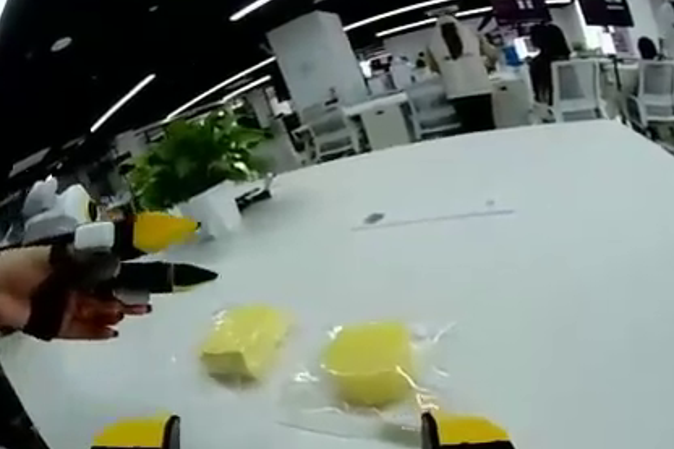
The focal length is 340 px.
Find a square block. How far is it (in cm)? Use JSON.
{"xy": [243, 341], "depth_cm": 35.5}
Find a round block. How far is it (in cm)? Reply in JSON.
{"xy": [370, 363], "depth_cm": 26.6}
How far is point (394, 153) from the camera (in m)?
1.010
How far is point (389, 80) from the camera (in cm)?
507.0
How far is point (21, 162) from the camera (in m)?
4.289
